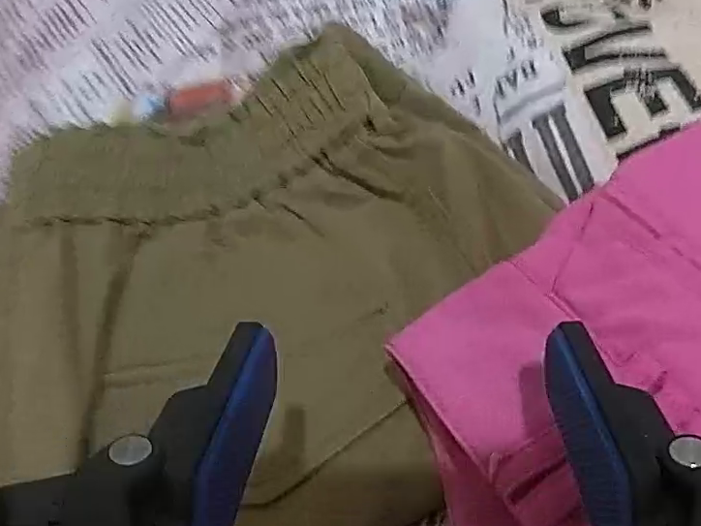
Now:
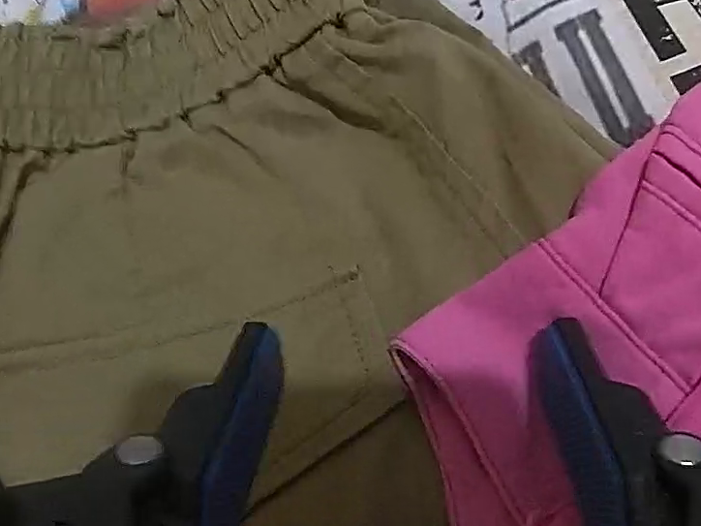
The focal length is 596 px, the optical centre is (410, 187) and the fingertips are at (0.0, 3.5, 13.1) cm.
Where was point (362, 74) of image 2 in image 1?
[388, 161]
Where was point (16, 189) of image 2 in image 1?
[129, 252]
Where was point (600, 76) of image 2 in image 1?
[563, 156]
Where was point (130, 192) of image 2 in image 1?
[215, 253]
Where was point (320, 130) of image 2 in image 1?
[357, 204]
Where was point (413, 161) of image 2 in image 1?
[426, 224]
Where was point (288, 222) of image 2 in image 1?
[334, 273]
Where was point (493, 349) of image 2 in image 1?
[470, 354]
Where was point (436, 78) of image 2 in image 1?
[442, 163]
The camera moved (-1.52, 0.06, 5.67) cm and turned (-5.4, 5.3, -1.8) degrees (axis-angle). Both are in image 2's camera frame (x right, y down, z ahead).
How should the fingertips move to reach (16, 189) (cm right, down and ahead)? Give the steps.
Same point in image 1: (129, 252)
Lens distortion: too large to triangulate
Depth by eye ≈ 14.4 cm
Right of the camera ≈ -11.3 cm
Down from the camera ≈ 0.1 cm
From the fingertips = (right, down, depth) − fingertips = (-11.3, 0.1, 14.4) − (0.0, 3.5, 13.1) = (-11.3, -3.4, 1.3) cm
Would the fingertips close on that exact spot? no
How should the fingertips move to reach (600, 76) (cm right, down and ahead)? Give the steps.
Same point in image 1: (563, 156)
Lens distortion: small
With the camera's turn undone = (563, 156) rotated by (5.4, -5.3, 1.8) degrees = (508, 104)
Shift in x = 508 − 600 = -92 px
Pixels from centre = 508 − 410 = 98 px
Depth = (focal length × move right − pixels from centre × move ahead) ÷ shift = (596 × (-1.52) − 98 × 5.67) ÷ (-92) = (-905.92 − 555.66) ÷ (-92) = -1461.58 ÷ (-92) = 15.9 cm
Right of the camera ≈ 5.3 cm
Down from the camera ≈ -3.1 cm
From the fingertips = (right, down, depth) − fingertips = (5.3, -3.1, 15.9) − (0.0, 3.5, 13.1) = (5.3, -6.6, 2.8) cm
Would the fingertips close on that exact spot? no
